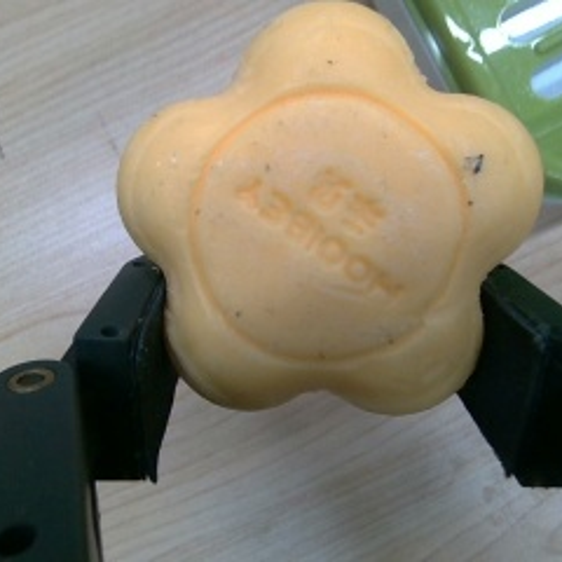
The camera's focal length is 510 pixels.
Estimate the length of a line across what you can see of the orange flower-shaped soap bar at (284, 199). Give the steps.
Actual size ≈ 6.1 cm
Edge pixels: (167, 110), (478, 347)
Apparent size = √((478 - 167)² + (347 - 110)²) = 391 px
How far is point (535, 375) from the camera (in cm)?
7.2
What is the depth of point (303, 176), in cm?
6.9
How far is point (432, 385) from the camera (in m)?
0.077
